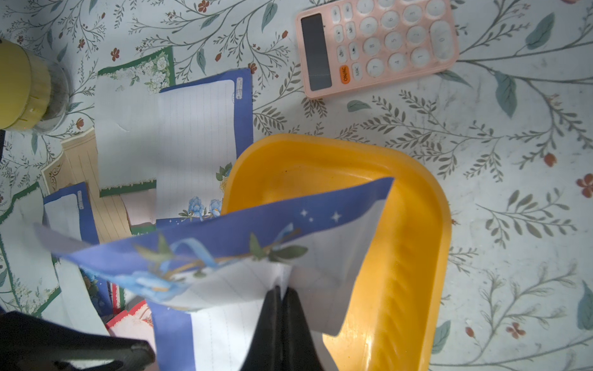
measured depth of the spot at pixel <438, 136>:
21 centimetres
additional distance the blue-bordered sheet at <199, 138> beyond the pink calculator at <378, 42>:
5 centimetres
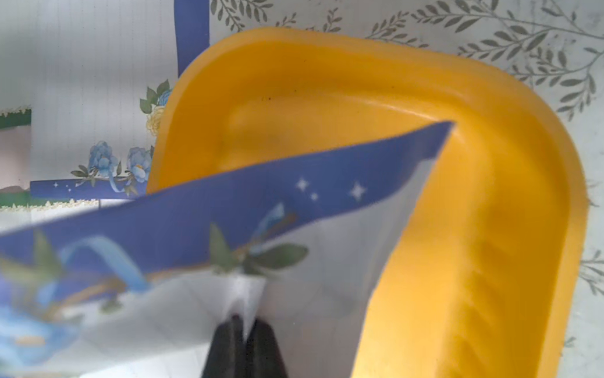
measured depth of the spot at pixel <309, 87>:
21 centimetres
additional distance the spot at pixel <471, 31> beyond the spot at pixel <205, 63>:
4 centimetres
